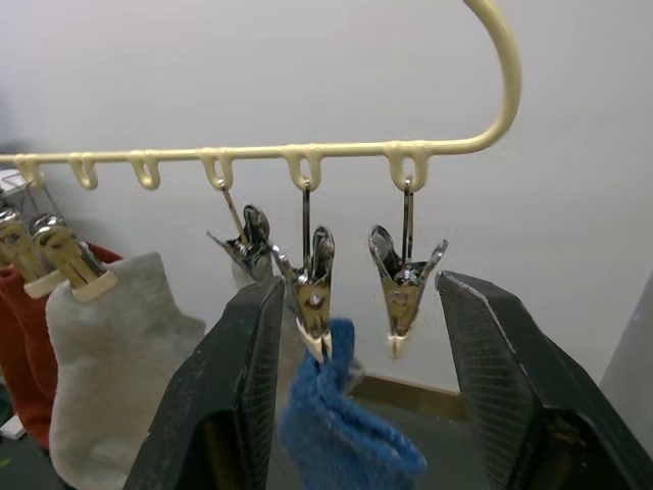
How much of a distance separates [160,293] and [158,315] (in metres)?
0.016

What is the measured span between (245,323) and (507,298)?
53mm

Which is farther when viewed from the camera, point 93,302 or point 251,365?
point 93,302

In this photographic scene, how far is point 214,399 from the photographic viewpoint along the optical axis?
0.062 meters

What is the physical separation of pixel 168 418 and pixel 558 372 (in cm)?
6.3

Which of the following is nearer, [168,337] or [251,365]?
[251,365]

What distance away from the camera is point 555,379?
0.211 ft

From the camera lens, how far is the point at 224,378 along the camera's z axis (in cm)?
6.5

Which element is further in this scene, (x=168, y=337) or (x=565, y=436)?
(x=168, y=337)

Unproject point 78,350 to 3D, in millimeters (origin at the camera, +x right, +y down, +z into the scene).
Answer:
(-162, 70, 257)

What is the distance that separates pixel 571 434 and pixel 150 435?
0.212 ft

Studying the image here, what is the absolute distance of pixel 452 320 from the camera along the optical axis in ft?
0.323

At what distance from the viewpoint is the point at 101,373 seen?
274 millimetres

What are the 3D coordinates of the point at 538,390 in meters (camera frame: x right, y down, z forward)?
(0.033, 0.023, 0.062)

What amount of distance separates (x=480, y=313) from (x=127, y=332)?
257 mm

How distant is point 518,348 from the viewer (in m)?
0.069

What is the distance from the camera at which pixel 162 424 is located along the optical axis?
0.201 ft

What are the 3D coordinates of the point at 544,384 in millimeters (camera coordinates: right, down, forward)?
(35, 23, 63)

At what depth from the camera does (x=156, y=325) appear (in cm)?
28.3

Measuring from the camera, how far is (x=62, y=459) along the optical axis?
0.945 ft

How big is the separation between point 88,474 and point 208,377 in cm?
32.5
